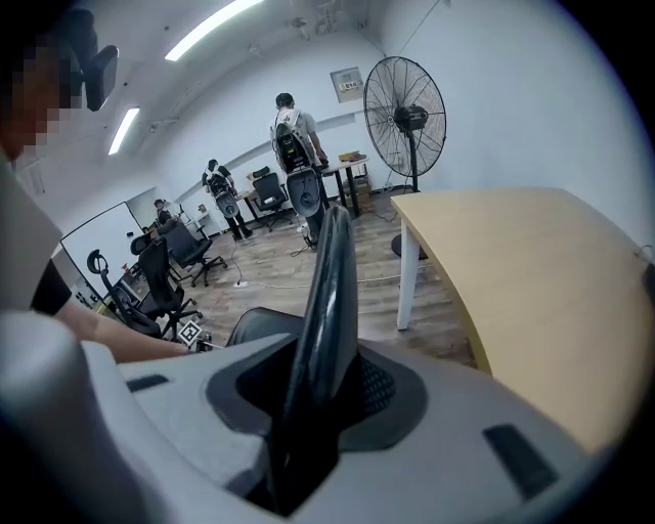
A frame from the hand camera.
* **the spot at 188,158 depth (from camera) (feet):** 8
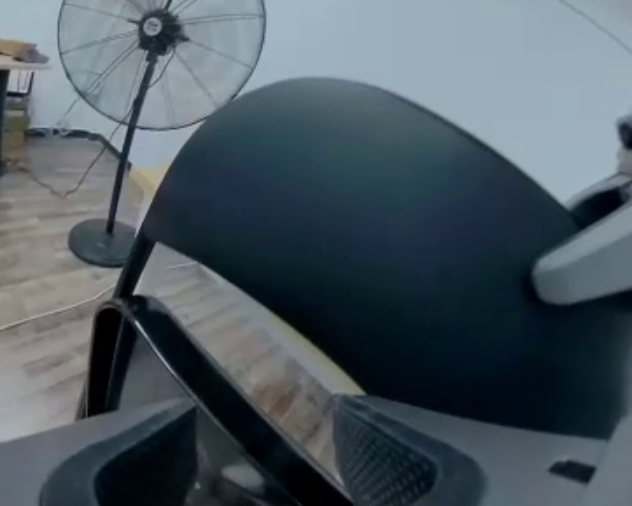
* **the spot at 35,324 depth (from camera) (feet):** 2
